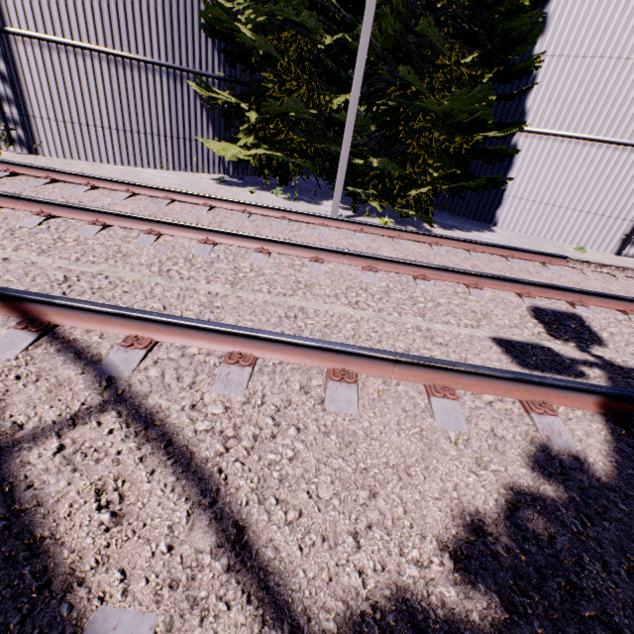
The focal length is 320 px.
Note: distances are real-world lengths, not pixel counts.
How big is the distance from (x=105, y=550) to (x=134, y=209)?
5586 mm

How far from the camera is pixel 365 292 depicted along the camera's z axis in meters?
4.12

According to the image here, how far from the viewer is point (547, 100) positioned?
896cm

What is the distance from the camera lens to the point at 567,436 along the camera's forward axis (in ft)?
7.45

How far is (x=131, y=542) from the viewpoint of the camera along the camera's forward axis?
1.35m

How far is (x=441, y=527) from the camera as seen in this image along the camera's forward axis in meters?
1.60

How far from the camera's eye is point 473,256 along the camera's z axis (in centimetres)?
622

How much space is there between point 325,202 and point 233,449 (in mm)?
9001

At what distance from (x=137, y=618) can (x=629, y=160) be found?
42.4ft

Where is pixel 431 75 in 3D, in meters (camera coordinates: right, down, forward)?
(2.73, -5.76, 7.57)

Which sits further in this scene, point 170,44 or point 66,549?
point 170,44

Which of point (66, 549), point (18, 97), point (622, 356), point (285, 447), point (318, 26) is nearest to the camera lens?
point (66, 549)

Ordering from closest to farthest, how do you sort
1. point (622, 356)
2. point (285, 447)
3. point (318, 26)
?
point (285, 447), point (622, 356), point (318, 26)

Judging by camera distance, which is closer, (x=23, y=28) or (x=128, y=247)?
(x=128, y=247)

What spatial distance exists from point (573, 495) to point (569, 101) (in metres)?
11.2

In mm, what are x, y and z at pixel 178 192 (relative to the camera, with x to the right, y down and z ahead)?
(-2757, -2480, 6324)

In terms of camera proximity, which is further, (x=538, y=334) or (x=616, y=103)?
(x=616, y=103)

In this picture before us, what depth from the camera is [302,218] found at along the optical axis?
6.41 meters

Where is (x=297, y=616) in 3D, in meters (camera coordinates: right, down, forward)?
(-0.07, 1.16, 1.22)

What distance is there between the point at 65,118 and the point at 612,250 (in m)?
16.4

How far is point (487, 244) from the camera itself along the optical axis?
6453mm

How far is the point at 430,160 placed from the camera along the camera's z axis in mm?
8477

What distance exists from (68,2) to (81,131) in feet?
9.27
